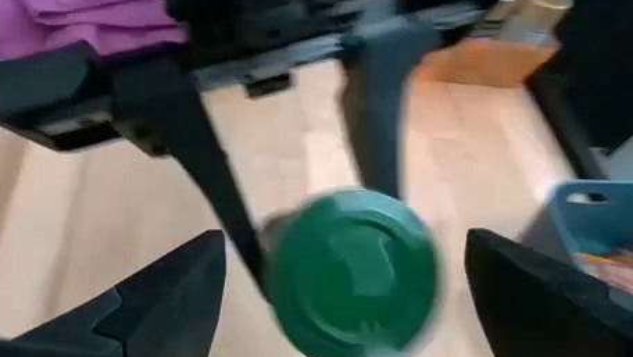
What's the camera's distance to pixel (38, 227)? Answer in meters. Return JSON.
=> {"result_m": 0.320}
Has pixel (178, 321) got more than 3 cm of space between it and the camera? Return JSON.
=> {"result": true}
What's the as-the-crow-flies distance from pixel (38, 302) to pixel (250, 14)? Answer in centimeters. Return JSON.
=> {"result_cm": 25.7}
